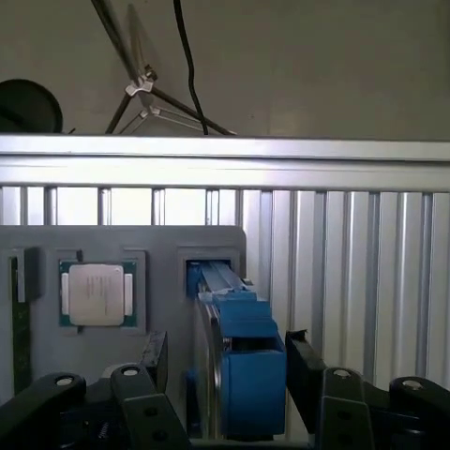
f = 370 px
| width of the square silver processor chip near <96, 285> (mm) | 39 |
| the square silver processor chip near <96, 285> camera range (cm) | 25.6 |
